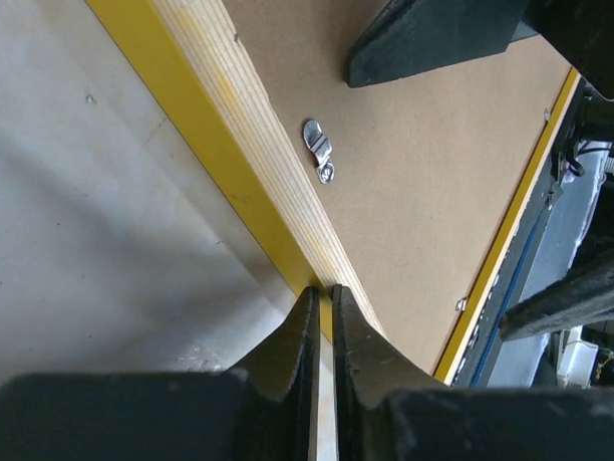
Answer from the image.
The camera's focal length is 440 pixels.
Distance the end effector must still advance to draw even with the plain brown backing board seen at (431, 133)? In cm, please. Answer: 9.4cm.
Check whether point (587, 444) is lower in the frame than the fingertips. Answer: Yes.
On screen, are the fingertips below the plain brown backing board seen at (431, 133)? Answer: Yes.
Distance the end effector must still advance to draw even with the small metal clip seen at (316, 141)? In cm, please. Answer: 3.6cm.
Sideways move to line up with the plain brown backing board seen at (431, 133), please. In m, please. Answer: Right: 0.052m.
